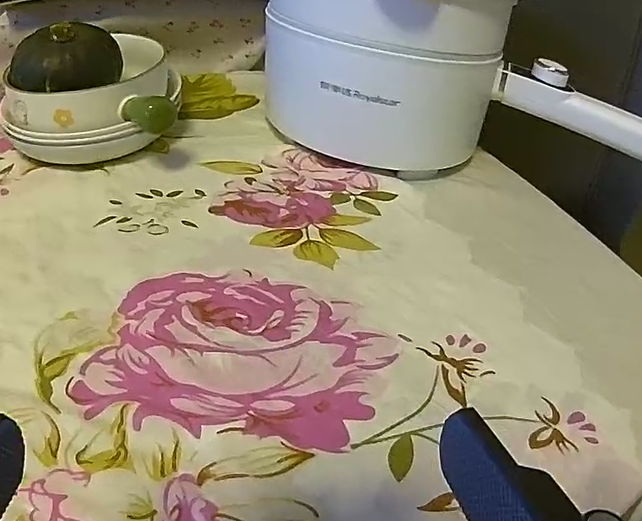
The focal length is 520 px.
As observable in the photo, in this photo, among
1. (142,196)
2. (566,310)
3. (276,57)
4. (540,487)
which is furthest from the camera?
(276,57)

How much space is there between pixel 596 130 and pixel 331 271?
0.288m

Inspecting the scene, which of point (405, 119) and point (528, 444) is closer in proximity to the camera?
point (528, 444)

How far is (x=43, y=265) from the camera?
1.021ft

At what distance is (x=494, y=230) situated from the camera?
0.410 m

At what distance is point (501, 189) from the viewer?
467 millimetres

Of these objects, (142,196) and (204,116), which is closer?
(142,196)

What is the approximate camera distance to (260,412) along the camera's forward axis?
0.820 ft

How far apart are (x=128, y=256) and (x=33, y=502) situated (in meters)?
0.179

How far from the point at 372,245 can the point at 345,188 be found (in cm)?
7.8

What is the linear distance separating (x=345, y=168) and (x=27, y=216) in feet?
0.871

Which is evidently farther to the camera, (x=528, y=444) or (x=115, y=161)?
(x=115, y=161)

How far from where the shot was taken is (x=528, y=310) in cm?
33.7

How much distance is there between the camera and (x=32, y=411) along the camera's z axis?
22.7 centimetres

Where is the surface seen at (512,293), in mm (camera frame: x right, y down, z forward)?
(136, 22, 349)

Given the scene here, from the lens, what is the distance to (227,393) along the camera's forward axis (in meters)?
0.256

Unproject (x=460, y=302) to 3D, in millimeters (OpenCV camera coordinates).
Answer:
(93, 27, 335)

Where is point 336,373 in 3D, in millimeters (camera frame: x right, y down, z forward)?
(9, 61, 277)

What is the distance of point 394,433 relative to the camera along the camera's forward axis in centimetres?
25.1

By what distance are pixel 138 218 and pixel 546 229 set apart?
0.335m

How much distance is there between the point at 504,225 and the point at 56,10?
0.510 metres

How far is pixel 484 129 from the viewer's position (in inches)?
27.55

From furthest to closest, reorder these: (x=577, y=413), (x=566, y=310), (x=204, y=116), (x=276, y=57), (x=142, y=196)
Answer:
(x=204, y=116) > (x=276, y=57) > (x=142, y=196) > (x=566, y=310) > (x=577, y=413)
